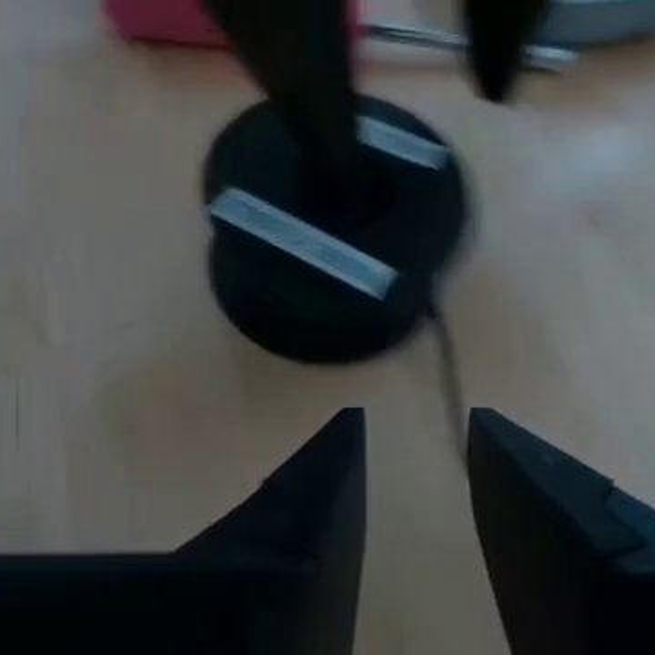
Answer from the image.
pointing at the white label located at (237, 208): required horizontal and vertical move
a) left by 3.9 cm / down by 3.4 cm
b) right by 3.9 cm / down by 3.4 cm
c) left by 3.9 cm / up by 3.4 cm
d) right by 3.9 cm / up by 3.4 cm
Answer: c
Would the hand remain short of the white label located at (237, 208) following a 3 cm forward move along its axis?
a) No
b) Yes
Answer: b
